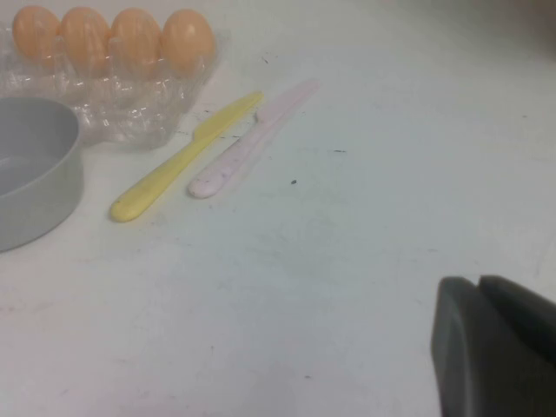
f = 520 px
the depth at the spot at (x=255, y=31), in centimeters? Number only. -> 53.3
quick q: the spot at (x=32, y=124) farther from cam than the spot at (x=75, y=242)? Yes or no? -> Yes.
Say whether the spot at (x=241, y=167) sits closer to the lens than the spot at (x=294, y=232) does. Yes or no? -> No.
How far off is the spot at (x=452, y=210) from whoever took this picture, in centimeters? Number only. -> 31.8
Estimate the distance between the camera and the spot at (x=411, y=169). (Unit: centimeters) Number only. -> 35.1
